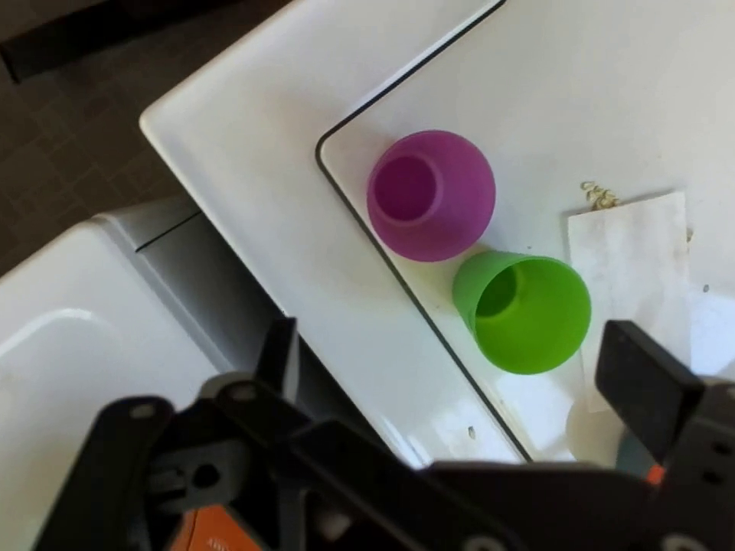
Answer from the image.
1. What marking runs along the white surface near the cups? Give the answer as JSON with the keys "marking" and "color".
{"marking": "line", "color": "black"}
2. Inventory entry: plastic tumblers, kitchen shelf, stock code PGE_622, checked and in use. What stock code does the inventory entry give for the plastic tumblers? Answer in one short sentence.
The stock code is PGE_622.
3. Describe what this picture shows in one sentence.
A black gripper hovers over a white surface holding a purple cup, a green cup and a flat white piece of paper or napkin.
4. Work out how far the lime-green cup at (531, 314) is from the camera's viewpoint.
40.5 centimeters
5. Figure out whether the purple cup at (432, 194) or the point at (23, 251) is nearer the camera.
the purple cup at (432, 194)
6. What is the range offset of the point at (589, 347) behind the point at (599, 506)?
36.9 centimeters
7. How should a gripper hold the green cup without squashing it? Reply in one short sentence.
Grip it gently by its sides or rim, using only light force.
8. Measure how far the paper sheet at (635, 252) and the point at (511, 161) are from each other.
12.2 centimeters
